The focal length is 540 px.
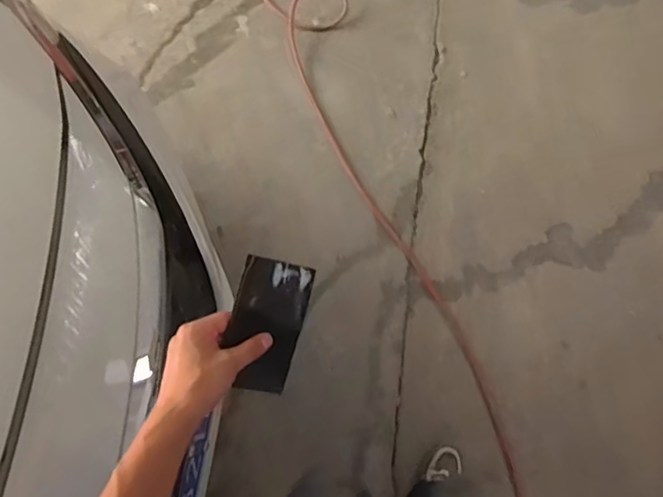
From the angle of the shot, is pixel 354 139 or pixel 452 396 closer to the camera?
pixel 452 396

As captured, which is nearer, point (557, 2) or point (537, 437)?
point (537, 437)

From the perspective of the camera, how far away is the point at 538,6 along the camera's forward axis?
1.86 meters

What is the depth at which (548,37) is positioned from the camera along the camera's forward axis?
1.74 m

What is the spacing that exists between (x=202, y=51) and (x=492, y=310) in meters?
1.21

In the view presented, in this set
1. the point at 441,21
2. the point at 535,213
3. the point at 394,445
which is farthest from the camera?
the point at 441,21

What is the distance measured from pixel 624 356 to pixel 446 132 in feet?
2.77

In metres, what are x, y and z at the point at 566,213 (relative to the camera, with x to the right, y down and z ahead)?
(0.709, -0.107, 1.577)

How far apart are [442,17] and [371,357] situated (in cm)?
114.5

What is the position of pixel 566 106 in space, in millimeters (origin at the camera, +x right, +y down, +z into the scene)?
(736, -446, 1636)

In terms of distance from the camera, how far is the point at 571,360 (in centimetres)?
148.8

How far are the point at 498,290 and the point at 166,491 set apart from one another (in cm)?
125.4

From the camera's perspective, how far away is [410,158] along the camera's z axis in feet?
5.36

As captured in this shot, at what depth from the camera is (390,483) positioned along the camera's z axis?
1.34 meters

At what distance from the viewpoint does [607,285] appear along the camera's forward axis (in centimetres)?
153.5

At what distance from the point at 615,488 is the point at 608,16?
4.882ft

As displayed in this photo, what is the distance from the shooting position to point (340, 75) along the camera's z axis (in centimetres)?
170.9

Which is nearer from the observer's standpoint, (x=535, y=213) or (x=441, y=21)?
(x=535, y=213)

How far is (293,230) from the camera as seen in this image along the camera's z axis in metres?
1.55

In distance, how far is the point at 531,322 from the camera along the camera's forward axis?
1.51 metres

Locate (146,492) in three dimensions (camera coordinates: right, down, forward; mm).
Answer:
(-143, 189, 424)

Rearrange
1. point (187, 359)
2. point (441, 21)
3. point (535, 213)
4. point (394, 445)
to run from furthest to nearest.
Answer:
point (441, 21)
point (535, 213)
point (394, 445)
point (187, 359)

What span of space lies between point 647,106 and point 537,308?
28.65 inches
